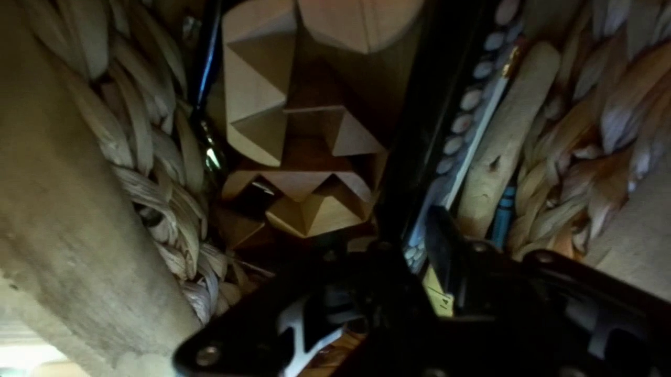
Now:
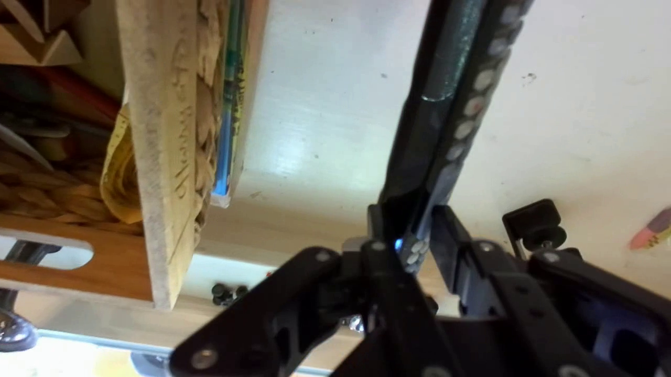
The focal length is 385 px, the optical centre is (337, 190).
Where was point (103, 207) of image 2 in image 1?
hidden
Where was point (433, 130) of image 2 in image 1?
moved
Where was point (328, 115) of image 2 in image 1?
hidden
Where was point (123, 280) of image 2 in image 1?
out of view
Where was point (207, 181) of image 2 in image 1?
hidden
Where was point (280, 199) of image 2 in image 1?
hidden
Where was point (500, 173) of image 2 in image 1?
out of view
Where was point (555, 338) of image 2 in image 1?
on the gripper
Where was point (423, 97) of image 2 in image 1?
moved
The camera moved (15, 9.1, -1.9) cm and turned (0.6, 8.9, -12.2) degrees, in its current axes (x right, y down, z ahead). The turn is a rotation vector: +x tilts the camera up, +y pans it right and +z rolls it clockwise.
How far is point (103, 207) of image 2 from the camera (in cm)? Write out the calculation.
Same point in image 1: hidden, so can't triangulate
Depth by eye ≈ 27.3 cm
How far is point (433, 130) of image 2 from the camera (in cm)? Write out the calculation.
Same point in image 1: it moved, so can't triangulate
Depth by eye ≈ 13.5 cm
